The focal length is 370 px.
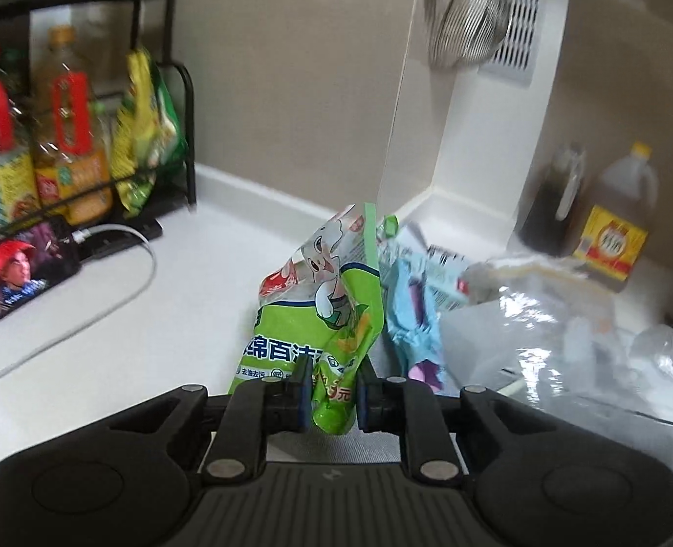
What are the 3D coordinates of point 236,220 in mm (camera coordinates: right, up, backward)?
(-143, 76, -504)

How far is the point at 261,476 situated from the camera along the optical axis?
0.058 m

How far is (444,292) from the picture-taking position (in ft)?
1.204

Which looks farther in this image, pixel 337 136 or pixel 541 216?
pixel 541 216

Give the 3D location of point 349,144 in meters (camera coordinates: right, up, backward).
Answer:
(0.014, 0.142, -0.383)

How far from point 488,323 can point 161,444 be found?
0.303 m

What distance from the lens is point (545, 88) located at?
0.418 metres

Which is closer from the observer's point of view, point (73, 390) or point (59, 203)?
point (73, 390)

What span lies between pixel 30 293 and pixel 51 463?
1.280 feet

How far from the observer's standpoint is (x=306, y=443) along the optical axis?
232 millimetres

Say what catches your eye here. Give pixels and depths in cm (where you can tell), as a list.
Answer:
- white counter (174, 301): 35.3 cm
- black rack (184, 110): 43.7 cm
- phone (17, 272)
- crumpled green wrapper (315, 301)
- clear plastic bag (565, 330)

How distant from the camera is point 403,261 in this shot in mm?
367

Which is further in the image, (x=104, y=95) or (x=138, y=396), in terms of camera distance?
(x=104, y=95)

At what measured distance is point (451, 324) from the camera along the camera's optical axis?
0.319 m

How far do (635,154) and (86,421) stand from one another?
0.780m

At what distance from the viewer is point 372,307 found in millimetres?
153

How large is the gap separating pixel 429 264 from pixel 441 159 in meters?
0.252

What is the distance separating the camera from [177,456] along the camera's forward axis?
6.7cm
